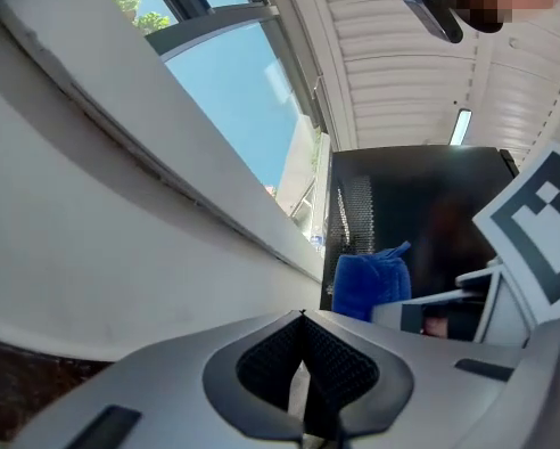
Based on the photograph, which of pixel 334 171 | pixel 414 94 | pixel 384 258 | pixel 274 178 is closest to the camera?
pixel 384 258

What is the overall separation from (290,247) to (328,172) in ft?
6.129

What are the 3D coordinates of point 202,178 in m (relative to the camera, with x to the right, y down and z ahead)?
(-0.096, -0.056, 0.201)

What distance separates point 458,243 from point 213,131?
1.189 feet

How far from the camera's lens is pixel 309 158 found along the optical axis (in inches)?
75.45

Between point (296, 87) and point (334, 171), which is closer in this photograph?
point (334, 171)

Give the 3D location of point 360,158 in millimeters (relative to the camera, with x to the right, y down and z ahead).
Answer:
(144, -121, 283)

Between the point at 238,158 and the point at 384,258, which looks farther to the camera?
the point at 238,158

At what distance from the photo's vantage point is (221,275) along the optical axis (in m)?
0.260

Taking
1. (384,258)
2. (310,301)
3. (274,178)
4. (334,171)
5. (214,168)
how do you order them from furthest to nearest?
(274,178)
(310,301)
(334,171)
(214,168)
(384,258)

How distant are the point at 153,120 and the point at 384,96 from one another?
2.967m

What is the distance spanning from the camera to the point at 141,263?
0.520ft

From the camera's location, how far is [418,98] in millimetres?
1699

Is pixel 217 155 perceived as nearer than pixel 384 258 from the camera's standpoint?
No

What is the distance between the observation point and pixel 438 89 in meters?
1.440

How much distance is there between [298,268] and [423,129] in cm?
328.4

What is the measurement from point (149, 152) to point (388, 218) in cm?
30.0

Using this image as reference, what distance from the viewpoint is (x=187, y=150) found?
0.180 m

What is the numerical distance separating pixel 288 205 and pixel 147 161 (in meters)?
1.297

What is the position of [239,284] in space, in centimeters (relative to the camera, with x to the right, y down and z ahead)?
(-7.2, 10.5, 29.4)

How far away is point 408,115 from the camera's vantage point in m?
1.999

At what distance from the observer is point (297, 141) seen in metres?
1.638

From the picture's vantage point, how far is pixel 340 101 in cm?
194.7
